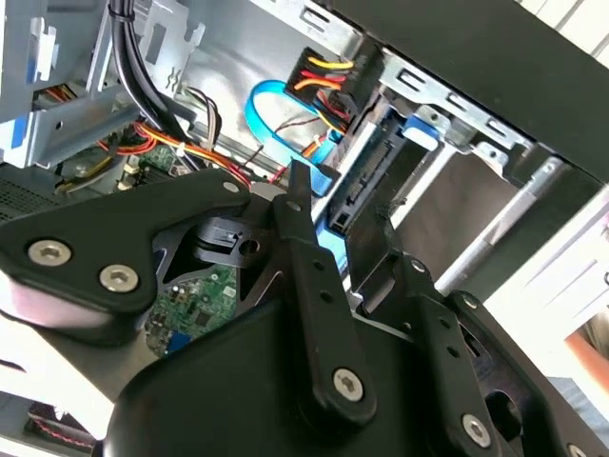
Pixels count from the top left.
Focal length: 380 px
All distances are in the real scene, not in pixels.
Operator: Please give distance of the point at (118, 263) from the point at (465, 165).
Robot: 26.8 cm
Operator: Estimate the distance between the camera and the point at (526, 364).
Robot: 9.6 cm
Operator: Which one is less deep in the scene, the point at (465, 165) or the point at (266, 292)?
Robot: The point at (266, 292)
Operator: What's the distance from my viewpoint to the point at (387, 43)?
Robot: 14.8 cm
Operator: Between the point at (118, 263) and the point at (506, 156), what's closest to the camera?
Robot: The point at (118, 263)
